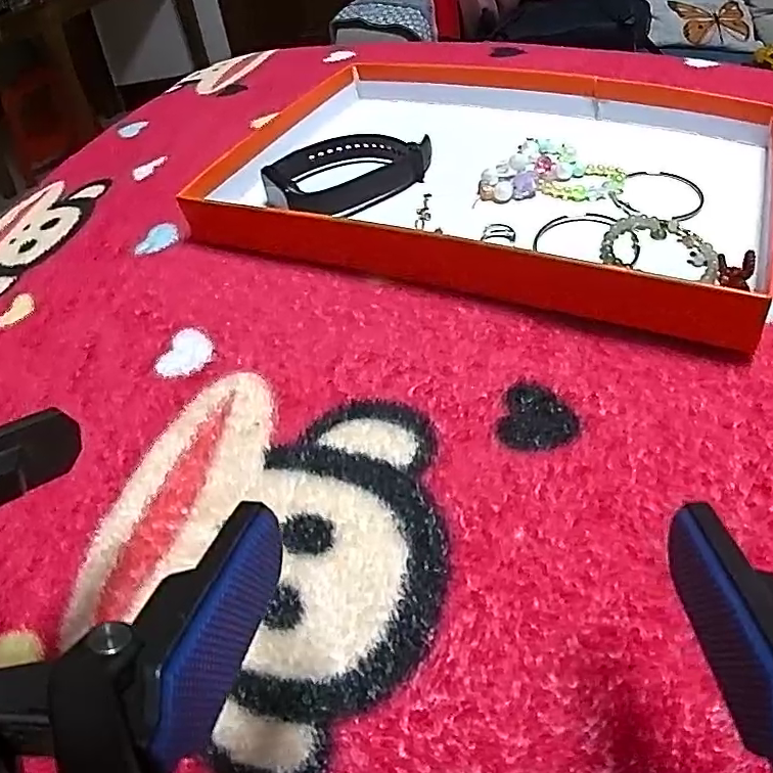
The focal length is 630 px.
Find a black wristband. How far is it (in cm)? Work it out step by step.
Location: (403, 158)
Edge pixels: (265, 191), (430, 158)
Size in pixels = √((430 - 265)² + (191 - 158)²) = 168 px
Real size ≈ 9.2 cm
Depth = focal length × real size / size in pixels = 630 × 9.2 / 168 = 34.5 cm
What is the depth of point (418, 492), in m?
0.202
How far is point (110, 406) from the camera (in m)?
0.241
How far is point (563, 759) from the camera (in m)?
0.136
